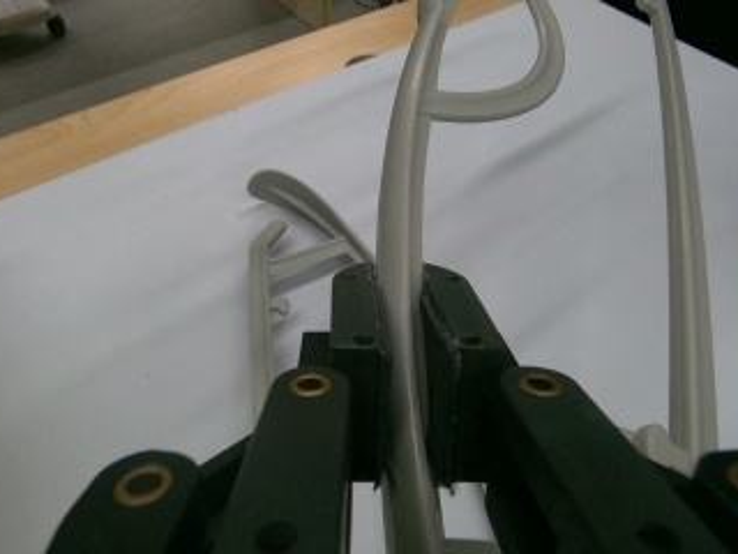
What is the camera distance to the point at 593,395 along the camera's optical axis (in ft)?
0.831

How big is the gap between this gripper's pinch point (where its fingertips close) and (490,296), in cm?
18.2

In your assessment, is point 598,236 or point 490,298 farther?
point 598,236

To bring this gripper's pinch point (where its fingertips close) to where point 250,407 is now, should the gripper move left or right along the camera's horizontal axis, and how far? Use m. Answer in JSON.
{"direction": "left", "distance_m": 0.061}

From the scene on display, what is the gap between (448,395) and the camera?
76 mm

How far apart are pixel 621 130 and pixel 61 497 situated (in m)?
0.422

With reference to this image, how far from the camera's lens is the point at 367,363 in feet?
0.254

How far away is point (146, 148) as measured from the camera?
0.339 metres

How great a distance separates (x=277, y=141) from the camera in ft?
1.154

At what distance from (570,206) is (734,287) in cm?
10.2

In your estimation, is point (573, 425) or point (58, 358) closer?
point (573, 425)

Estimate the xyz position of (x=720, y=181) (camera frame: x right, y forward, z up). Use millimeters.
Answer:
(244, 358, 67)

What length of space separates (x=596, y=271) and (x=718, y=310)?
0.222 feet

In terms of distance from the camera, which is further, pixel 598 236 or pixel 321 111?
pixel 321 111

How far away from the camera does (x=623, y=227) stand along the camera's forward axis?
1.065 feet

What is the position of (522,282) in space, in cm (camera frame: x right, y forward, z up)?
(8.8, 29.2, -0.3)

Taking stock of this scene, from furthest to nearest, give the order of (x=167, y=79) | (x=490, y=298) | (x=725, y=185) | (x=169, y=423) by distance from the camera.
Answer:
1. (x=167, y=79)
2. (x=725, y=185)
3. (x=490, y=298)
4. (x=169, y=423)

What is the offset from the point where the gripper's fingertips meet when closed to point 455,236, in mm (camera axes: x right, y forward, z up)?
(49, 196, 32)

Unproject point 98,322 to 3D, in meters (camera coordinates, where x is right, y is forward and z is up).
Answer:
(-0.144, 0.257, -0.024)

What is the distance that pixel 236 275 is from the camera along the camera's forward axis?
28.1 cm

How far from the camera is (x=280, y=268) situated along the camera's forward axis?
27.2 cm

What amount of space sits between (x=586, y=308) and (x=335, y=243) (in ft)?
0.476

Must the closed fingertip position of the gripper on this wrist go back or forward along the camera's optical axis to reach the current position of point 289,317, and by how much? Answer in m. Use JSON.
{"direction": "forward", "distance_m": 0.154}

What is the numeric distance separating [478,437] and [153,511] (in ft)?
0.154

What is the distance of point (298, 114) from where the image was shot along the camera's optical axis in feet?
1.218

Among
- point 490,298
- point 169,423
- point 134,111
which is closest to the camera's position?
point 169,423

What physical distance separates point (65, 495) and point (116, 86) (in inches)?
57.35
